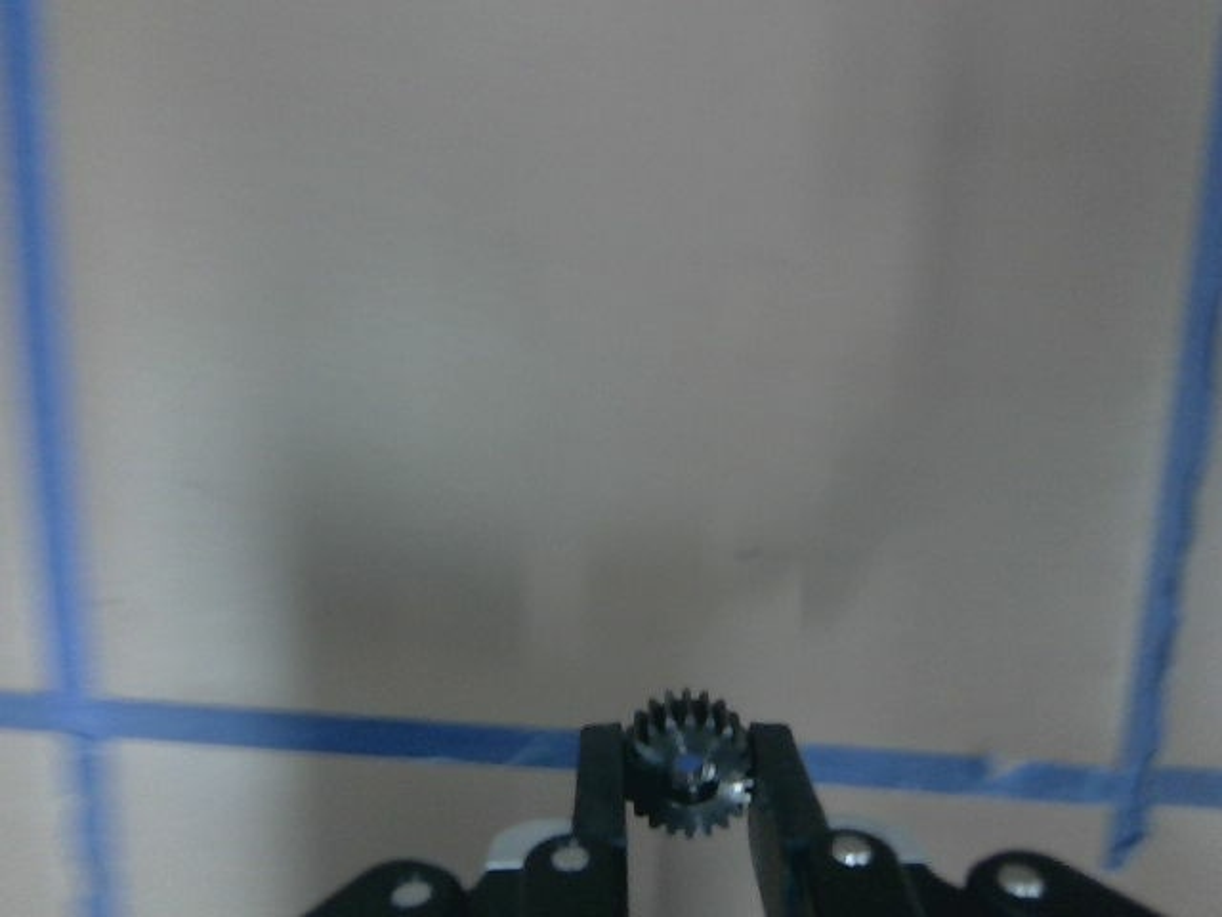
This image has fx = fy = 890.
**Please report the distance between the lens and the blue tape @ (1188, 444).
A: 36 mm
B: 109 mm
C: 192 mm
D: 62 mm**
C

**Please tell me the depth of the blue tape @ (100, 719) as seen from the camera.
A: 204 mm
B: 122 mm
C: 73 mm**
A

